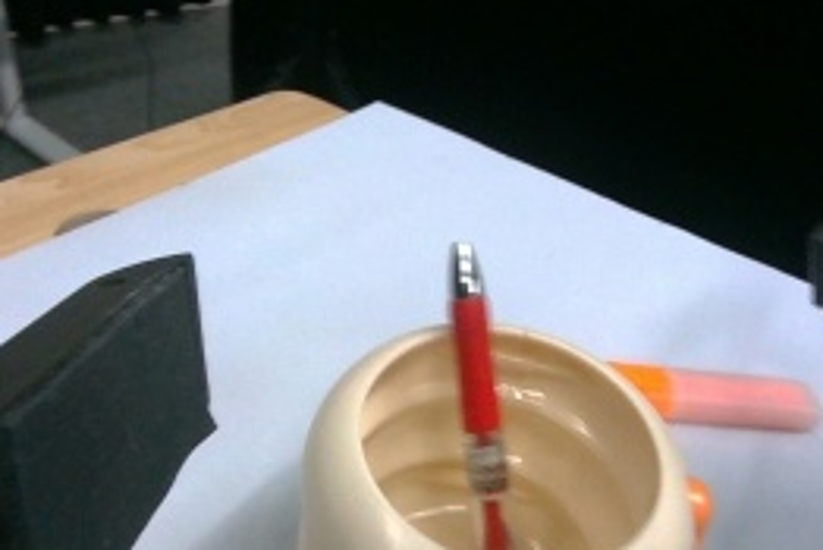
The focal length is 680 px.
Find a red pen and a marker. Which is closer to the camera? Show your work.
Red pen: pixel (482, 410), depth: about 19.6 cm
Marker: pixel (702, 397), depth: about 32.8 cm
Compare the depths: 19.6 < 32.8
Closer: red pen
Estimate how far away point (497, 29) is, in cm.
112.0
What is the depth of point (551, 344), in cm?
20.9
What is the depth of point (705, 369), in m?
0.367
